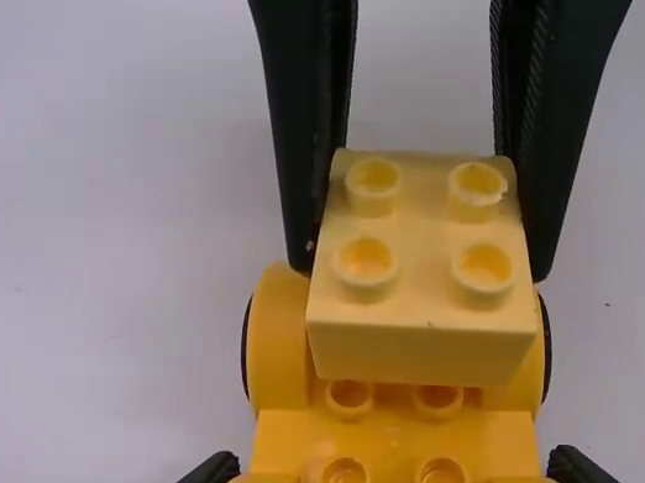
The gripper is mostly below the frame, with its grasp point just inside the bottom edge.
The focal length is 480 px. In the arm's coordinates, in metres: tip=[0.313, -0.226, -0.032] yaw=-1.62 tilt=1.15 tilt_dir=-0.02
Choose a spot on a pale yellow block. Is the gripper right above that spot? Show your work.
Pale yellow block: at (424, 339)
Where the gripper would land: (393, 476)
Gap right in the picture ≈ 0.008 m
Gap up in the picture ≈ 0.005 m
Picture right, in the arm's axes = (cos(yaw), sin(yaw)) = (cos(-1.62), sin(-1.62)) = (-0.049, -0.999)
Picture up, in the arm's axes = (-sin(yaw), cos(yaw)) = (0.999, -0.049)
Move = gap right × picture right + gap up × picture up = 0.008 × (-0.049, -0.999) + 0.005 × (0.999, -0.049) = (0.005, -0.008) m
Goal = tip + move = (0.313, -0.226) + (0.005, -0.008) = (0.318, -0.234) m
Length of the move = √(0.005² + (-0.008)²) = 0.009 m
Lined up (within 0.02 m)? 0.009 < 0.02, so yes
